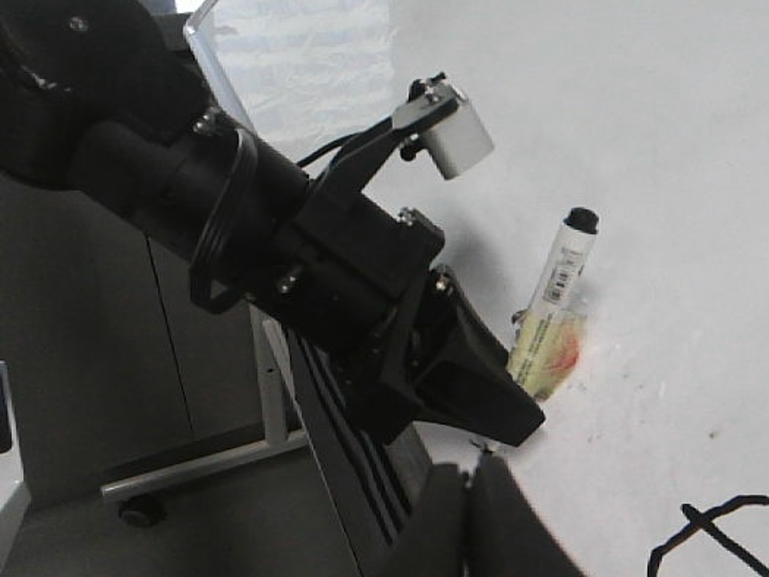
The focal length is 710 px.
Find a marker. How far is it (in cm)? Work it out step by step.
Position in the image: (532, 353)
Opposite edges: (534, 293), (569, 305)
Size in pixels = √((569 - 534)² + (305 - 293)²) = 37 px
Real size ≈ 1.7 cm
Distance from the camera = focal length × real size / size in pixels = 710 × 1.7 / 37 = 32.6 cm
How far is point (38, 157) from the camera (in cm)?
26.7
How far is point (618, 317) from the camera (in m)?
0.34
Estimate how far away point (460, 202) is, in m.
0.43
